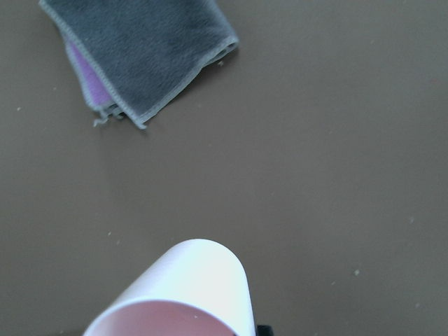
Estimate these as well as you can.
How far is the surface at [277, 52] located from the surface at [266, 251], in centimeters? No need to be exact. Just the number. 15
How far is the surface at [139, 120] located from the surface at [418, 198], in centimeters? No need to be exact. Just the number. 22
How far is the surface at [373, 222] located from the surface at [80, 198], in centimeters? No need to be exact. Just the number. 24
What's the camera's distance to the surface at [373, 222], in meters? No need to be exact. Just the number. 0.24
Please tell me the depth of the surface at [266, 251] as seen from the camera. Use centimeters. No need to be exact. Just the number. 25
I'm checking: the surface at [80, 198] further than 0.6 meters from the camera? no
